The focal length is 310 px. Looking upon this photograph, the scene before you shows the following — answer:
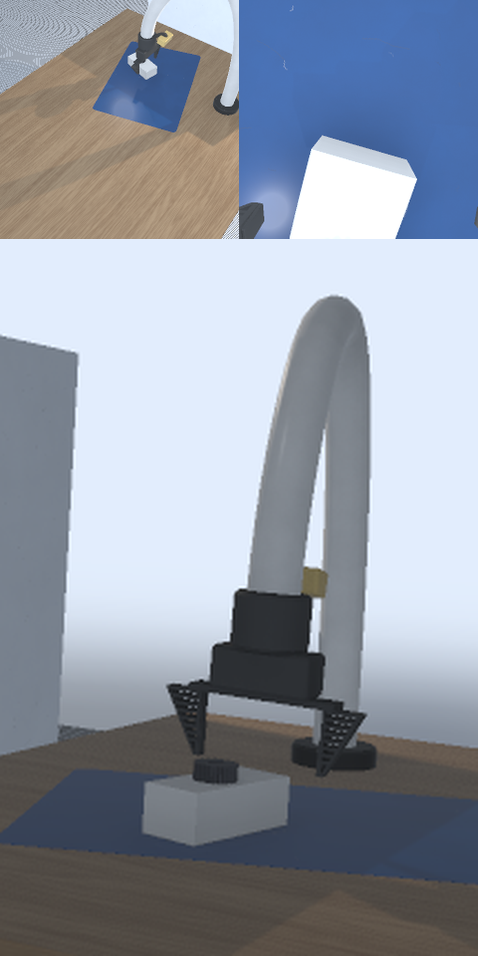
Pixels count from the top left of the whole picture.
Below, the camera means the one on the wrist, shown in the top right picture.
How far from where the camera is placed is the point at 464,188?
19.2 cm

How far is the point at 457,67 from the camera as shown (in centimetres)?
18.3

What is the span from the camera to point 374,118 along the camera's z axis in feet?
0.617

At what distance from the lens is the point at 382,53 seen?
184 mm

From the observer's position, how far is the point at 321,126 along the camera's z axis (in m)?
0.189

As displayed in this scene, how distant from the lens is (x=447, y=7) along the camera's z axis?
17.9 cm

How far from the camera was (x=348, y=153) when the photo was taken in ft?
0.535

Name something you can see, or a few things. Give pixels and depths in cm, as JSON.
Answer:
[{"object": "box", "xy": [351, 198], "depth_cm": 15.1}]
